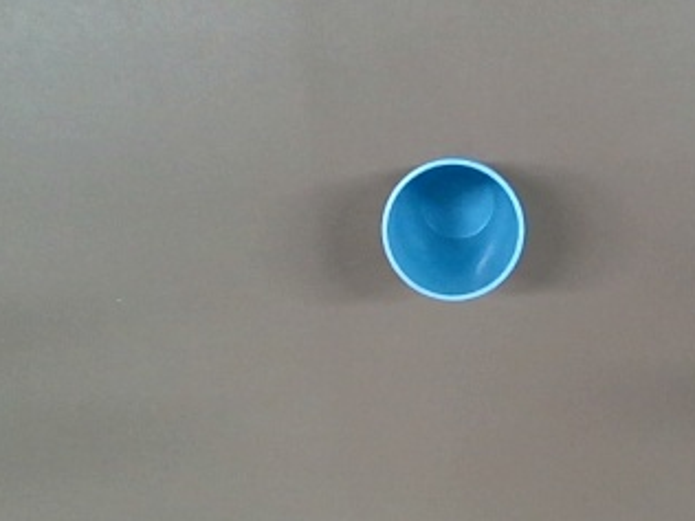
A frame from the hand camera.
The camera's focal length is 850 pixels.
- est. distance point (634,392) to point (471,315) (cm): 12.8
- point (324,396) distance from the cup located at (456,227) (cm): 15.5
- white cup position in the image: White cup not found.
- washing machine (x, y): Washing machine not found.
